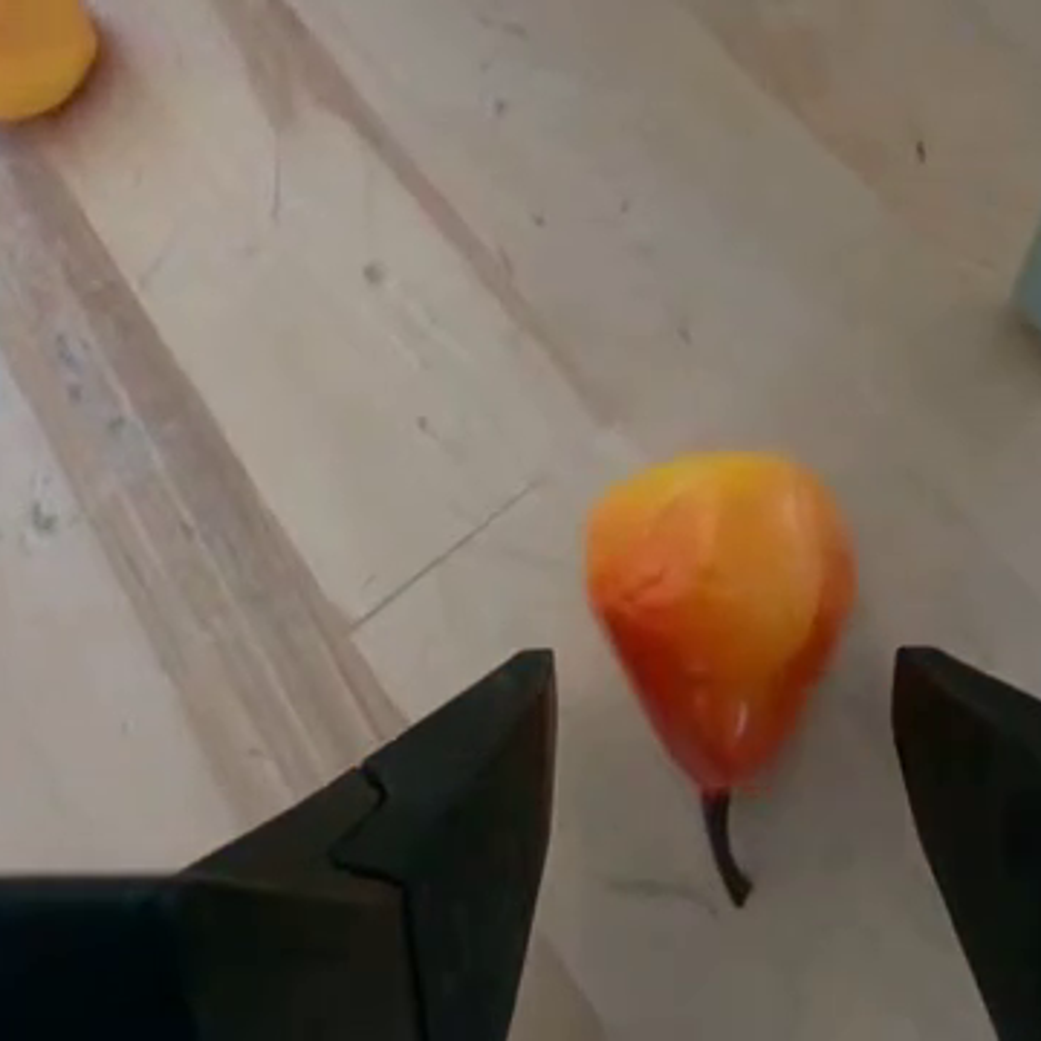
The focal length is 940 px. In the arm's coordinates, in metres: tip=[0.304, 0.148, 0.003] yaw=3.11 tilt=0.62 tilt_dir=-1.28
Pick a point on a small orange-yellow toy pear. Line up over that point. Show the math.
Small orange-yellow toy pear: at (712, 605)
Going straight down, the gripper lands at: (721, 685)
Offset right in the image ≈ 0.001 m
Offset up in the image ≈ 0.008 m
Image right, in the arm's axes = (cos(yaw), sin(yaw)) = (cos(3.11), sin(3.11)) = (-1.000, 0.032)
Image up, in the arm's axes = (-sin(yaw), cos(yaw)) = (-0.032, -1.000)
Move = offset right × image right + offset up × image up = 0.001 × (-1.000, 0.032) + 0.008 × (-0.032, -1.000) = (-0.001, -0.008) m
Goal = tip + move = (0.304, 0.148) + (-0.001, -0.008) = (0.303, 0.140) m
Distance to move = √((-0.001)² + (-0.008)²) = 0.008 m
Lined up before the move (within 0.02 m)? 0.008 < 0.02, so yes
